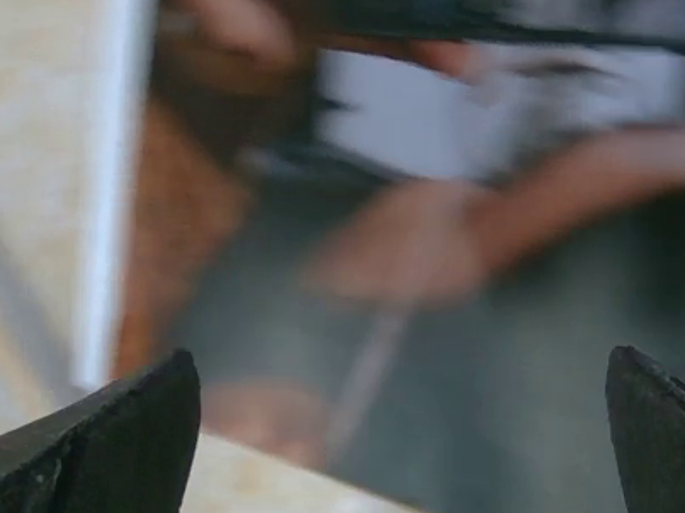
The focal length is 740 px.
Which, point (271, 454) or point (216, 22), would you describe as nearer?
point (216, 22)

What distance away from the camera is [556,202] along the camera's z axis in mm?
233

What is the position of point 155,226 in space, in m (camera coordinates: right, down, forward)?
(-0.074, -0.012, 0.305)

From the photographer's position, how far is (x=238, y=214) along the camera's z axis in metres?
0.29

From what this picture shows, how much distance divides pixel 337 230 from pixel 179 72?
0.289 ft

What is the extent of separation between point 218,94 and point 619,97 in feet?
0.48

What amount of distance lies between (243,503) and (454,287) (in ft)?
0.45

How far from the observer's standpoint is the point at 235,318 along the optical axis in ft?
0.97

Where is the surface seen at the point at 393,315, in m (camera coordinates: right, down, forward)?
(0.019, 0.021, 0.265)

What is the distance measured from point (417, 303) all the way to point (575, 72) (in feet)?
0.31

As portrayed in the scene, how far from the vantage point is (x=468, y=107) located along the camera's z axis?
0.24 metres

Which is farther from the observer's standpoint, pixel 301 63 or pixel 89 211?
pixel 89 211

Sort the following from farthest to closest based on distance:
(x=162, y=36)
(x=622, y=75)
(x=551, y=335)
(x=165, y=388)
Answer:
(x=162, y=36) → (x=551, y=335) → (x=622, y=75) → (x=165, y=388)

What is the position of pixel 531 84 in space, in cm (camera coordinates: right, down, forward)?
(6.1, -5.5, 23.1)

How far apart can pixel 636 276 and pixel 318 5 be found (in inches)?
5.60

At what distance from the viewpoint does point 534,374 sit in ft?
0.80

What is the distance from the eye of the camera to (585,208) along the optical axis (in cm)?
22.9

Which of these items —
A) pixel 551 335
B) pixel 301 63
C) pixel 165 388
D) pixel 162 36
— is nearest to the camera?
pixel 165 388

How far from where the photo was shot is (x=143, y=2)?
0.959ft

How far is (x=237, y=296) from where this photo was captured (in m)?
0.29

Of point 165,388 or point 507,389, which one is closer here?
point 165,388

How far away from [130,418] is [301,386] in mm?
177

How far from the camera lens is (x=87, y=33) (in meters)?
0.31
